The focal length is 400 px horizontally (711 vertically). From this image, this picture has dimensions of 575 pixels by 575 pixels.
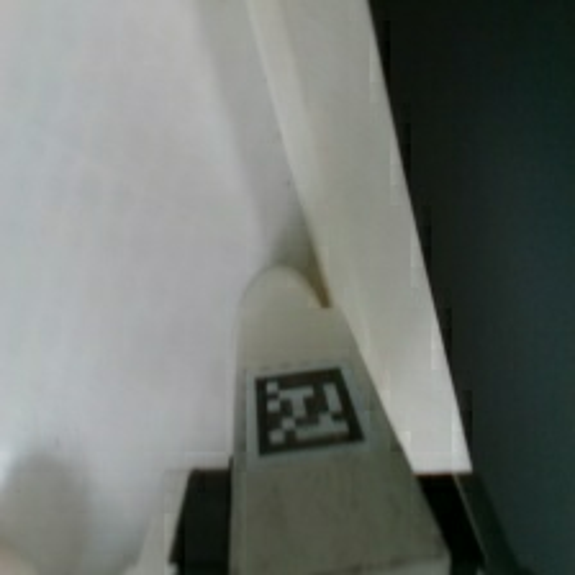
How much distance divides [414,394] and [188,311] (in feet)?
0.252

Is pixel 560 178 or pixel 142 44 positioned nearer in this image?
pixel 142 44

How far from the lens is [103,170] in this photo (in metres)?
0.131

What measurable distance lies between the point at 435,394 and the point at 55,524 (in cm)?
13.5

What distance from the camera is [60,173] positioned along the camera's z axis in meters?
0.129

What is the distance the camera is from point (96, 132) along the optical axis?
12.9 centimetres

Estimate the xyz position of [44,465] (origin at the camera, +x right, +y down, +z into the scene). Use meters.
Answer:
(-0.087, 0.036, 0.143)

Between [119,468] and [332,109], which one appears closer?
[332,109]

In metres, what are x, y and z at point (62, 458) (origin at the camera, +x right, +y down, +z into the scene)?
(-0.080, 0.035, 0.143)

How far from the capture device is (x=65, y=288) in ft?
0.443

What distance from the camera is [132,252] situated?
0.136 m

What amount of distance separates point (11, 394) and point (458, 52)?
16.6 centimetres

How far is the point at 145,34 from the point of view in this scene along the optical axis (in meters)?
0.126

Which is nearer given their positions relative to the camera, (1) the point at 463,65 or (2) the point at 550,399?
(1) the point at 463,65

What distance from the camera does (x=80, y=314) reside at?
0.137 metres

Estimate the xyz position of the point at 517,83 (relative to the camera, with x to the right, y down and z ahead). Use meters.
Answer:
(0.081, -0.040, 0.146)

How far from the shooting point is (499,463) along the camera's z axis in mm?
168

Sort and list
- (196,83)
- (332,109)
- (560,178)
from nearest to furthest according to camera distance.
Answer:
(332,109)
(196,83)
(560,178)

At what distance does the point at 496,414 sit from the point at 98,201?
156 millimetres

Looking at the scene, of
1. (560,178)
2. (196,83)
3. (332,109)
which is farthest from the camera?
(560,178)

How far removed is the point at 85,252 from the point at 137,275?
16 mm

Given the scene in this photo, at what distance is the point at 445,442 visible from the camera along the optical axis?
130 millimetres

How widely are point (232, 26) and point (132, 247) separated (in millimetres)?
52
